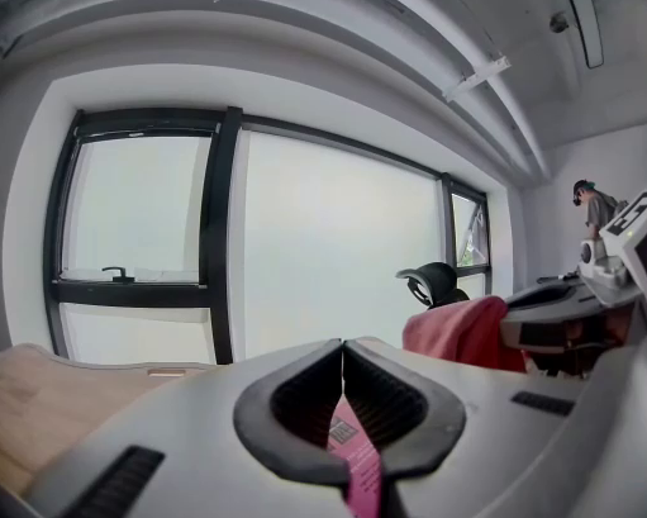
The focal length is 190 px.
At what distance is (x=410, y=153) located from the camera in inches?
46.12

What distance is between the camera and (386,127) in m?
0.909

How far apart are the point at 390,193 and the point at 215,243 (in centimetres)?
111.2

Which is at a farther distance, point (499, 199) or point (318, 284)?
point (499, 199)

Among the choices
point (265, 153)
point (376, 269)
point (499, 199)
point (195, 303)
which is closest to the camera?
point (195, 303)

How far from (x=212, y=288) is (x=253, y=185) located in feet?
1.755

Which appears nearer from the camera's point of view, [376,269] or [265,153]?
[265,153]

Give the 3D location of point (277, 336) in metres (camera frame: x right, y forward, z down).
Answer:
(-0.240, 0.965, 0.404)

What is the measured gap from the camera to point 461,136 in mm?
1117

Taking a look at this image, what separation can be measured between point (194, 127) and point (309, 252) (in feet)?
2.863

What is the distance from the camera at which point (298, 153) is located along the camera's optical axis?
0.999 metres

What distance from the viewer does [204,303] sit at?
0.758m

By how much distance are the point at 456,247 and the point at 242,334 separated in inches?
73.56

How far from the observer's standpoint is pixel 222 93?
65.1cm

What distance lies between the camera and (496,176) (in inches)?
53.61

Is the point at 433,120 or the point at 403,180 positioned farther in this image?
the point at 403,180

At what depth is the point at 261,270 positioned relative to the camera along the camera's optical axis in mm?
940

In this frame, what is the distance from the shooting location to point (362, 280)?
1140mm

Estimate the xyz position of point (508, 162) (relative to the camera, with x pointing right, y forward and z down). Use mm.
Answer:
(1972, 1369, -1020)

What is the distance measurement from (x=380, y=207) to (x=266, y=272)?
2.694ft

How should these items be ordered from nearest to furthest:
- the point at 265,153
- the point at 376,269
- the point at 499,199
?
the point at 265,153, the point at 376,269, the point at 499,199

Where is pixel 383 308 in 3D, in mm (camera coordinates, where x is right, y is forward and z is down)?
(385, 1197, 328)

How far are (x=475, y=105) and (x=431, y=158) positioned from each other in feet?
1.631
